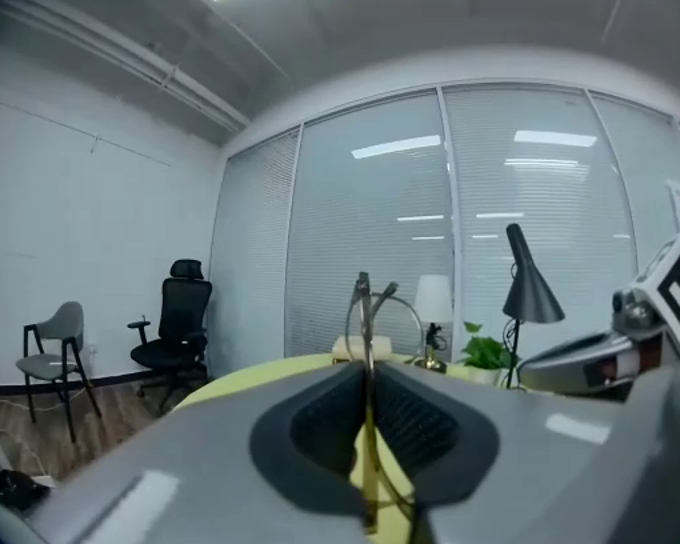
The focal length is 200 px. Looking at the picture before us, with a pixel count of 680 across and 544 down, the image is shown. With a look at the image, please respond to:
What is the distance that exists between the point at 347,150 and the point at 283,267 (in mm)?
948

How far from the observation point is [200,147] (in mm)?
1877

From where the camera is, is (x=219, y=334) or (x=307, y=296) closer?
(x=307, y=296)

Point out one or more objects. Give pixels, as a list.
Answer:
- glasses (364,323)

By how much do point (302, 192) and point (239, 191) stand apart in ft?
2.851

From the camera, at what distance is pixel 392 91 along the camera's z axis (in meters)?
1.093

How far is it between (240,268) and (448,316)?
164.8 cm

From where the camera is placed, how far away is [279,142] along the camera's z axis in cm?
162.7

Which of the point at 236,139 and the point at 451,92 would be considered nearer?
the point at 451,92

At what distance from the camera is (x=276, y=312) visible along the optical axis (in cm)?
144.5

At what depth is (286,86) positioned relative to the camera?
1.700 meters

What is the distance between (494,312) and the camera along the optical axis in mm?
801

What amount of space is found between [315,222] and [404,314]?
0.820 meters

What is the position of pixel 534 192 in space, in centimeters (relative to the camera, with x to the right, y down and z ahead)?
(98.3, -40.1, 70.9)

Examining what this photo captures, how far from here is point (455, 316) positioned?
2.878 feet

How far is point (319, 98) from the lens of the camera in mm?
1442

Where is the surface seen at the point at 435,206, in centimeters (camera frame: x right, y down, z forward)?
(50.6, -35.3, 96.4)
